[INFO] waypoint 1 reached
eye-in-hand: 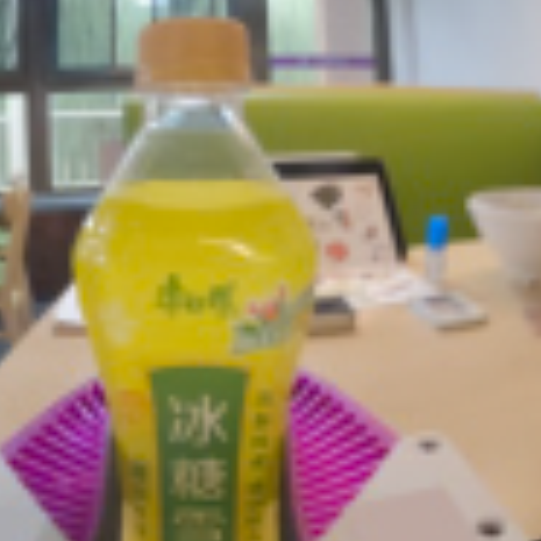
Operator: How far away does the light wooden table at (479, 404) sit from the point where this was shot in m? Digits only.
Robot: 0.37
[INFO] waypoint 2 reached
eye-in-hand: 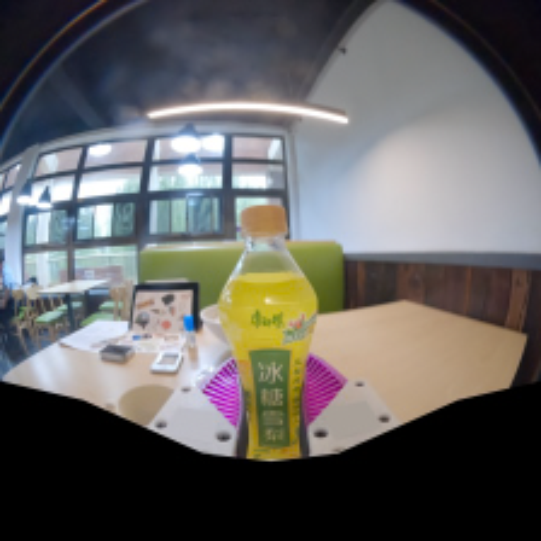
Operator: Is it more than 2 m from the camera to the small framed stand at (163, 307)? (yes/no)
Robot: No.
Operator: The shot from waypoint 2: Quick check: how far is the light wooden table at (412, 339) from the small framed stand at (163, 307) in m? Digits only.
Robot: 0.74
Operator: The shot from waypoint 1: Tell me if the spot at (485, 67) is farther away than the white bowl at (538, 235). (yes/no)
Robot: Yes.
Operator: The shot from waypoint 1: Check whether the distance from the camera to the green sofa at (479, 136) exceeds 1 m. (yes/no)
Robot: Yes.
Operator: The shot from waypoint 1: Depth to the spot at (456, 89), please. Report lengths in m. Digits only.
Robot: 1.39
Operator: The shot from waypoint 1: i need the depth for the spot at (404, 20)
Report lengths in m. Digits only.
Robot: 2.90
